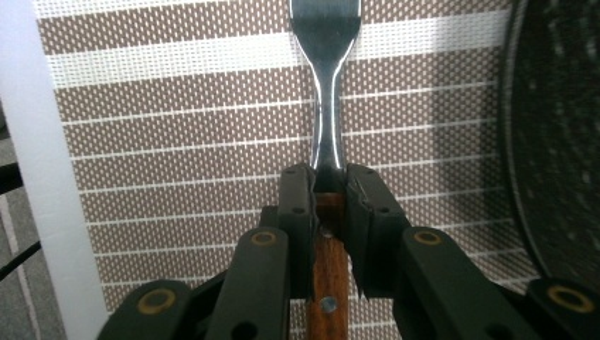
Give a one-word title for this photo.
Grasp
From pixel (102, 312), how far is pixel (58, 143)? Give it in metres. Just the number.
0.071
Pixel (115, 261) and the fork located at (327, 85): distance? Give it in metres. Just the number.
0.106
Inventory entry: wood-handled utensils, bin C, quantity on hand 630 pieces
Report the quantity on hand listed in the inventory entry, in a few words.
630 pieces
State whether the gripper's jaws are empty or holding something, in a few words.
Holding a utensil
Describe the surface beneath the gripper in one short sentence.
It is a brown and white striped woven placemat.
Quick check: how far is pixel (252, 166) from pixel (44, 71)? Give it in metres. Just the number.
0.078
